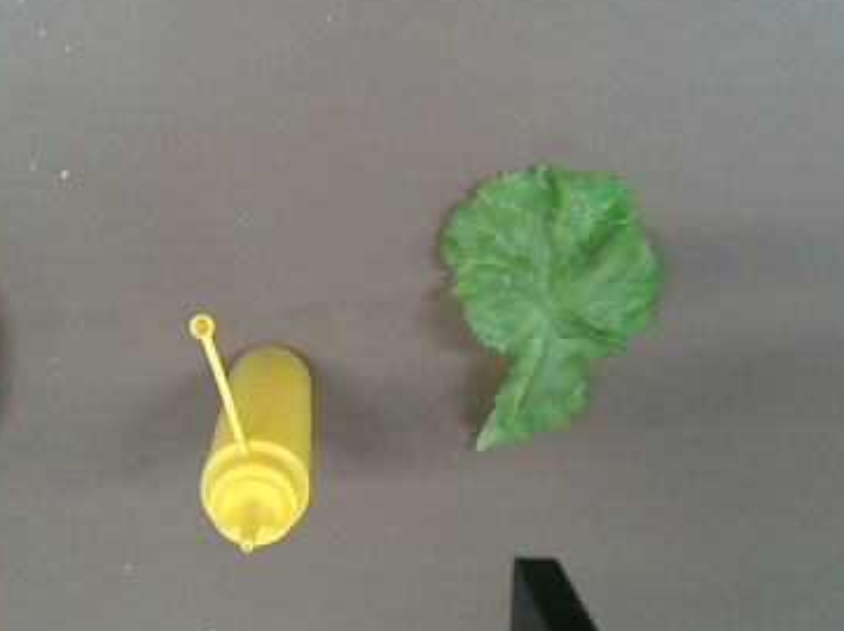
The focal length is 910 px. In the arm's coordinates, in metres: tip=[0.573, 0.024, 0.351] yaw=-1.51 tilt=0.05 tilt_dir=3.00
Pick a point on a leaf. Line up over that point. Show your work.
Leaf: pixel (550, 258)
Going straight down, the gripper lands at: (295, 252)
Offset right in the picture: about 0.141 m
Offset up in the picture: about -0.003 m
Picture right, in the arm's axes = (cos(yaw), sin(yaw)) = (cos(-1.51), sin(-1.51)) = (0.061, -0.998)
Picture up, in the arm's axes = (-sin(yaw), cos(yaw)) = (0.998, 0.061)
Move = offset right * picture right + offset up * picture up = 0.141 * (0.061, -0.998) + (-0.003) * (0.998, 0.061) = (0.006, -0.141) m
Goal = tip + move = (0.573, 0.024) + (0.006, -0.141) = (0.579, -0.117) m
Length of the move = sqrt(0.006^2 + (-0.141)^2) = 0.141 m
Lined up before the move (within 0.02 m)? 0.141 >= 0.02, so no
